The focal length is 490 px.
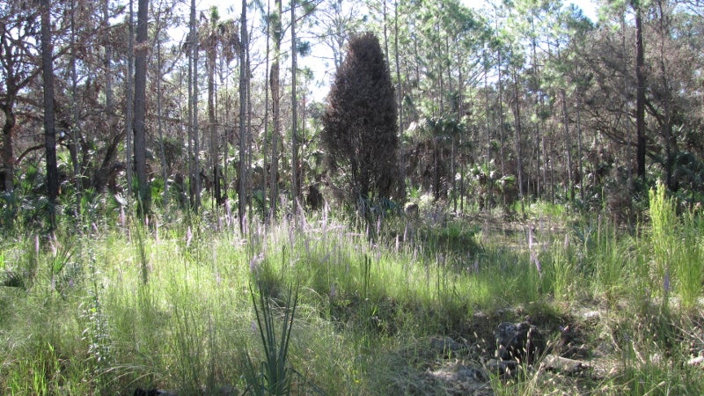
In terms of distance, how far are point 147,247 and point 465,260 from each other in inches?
143

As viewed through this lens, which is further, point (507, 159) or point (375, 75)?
point (507, 159)

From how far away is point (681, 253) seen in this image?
3945 mm

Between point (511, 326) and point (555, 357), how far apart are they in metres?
0.58

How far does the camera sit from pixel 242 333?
10.5 feet

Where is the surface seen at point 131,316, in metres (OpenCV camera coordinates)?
(-1.58, 0.85, 3.51)

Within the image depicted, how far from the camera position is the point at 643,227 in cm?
491

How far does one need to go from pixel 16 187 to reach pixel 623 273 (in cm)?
1524

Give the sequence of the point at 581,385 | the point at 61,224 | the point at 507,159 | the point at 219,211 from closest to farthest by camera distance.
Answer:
the point at 581,385, the point at 219,211, the point at 61,224, the point at 507,159

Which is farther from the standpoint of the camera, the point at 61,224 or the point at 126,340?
the point at 61,224

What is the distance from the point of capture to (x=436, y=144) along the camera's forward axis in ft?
65.5

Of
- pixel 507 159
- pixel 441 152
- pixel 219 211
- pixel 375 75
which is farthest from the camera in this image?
pixel 507 159

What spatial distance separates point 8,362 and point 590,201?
753 inches

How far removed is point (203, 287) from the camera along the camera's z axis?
4.12 m

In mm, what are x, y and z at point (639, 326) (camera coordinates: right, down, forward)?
(1945, 867, 3316)

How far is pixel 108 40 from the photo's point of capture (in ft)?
43.0

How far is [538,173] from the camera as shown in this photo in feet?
91.3

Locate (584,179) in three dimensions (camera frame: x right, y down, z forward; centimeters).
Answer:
(1383, -112, 2911)

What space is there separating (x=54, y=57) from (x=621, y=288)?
42.9ft

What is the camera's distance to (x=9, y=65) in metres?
13.4

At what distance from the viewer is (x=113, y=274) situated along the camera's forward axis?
14.6ft

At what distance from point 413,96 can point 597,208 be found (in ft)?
45.9

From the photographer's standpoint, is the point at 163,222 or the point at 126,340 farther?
the point at 163,222
